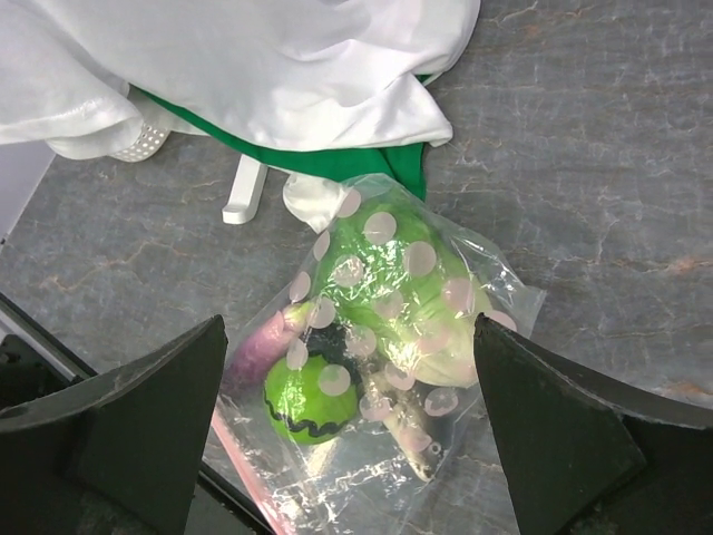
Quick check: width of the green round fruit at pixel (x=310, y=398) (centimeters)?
It's about 7.7 cm across.

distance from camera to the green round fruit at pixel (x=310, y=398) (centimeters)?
Depth: 35.3 cm.

